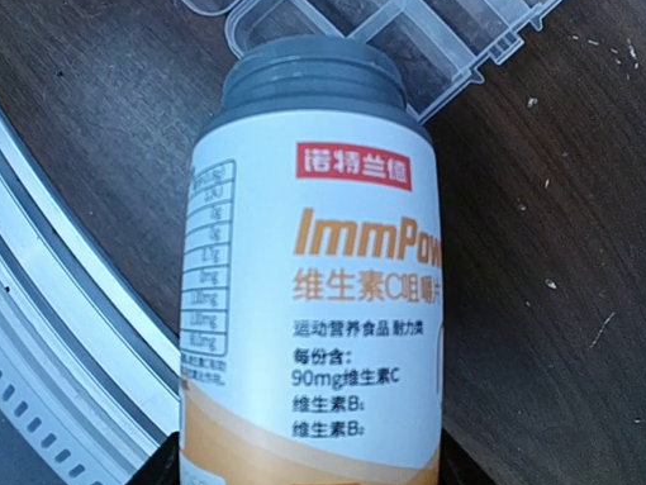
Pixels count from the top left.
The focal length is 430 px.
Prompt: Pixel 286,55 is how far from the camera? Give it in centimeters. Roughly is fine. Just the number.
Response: 8

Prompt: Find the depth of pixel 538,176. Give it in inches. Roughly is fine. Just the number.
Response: 5

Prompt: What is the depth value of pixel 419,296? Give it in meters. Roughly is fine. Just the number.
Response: 0.07

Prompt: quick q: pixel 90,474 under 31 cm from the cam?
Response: Yes.

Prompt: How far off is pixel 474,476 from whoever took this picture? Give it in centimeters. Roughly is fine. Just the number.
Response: 7

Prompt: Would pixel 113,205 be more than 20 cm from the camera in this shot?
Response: No.

